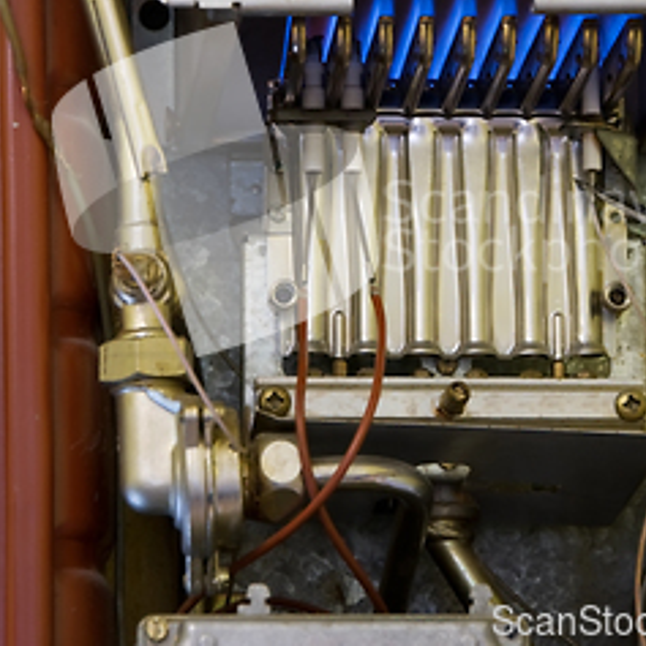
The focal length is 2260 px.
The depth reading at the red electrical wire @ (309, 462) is 0.809 m.
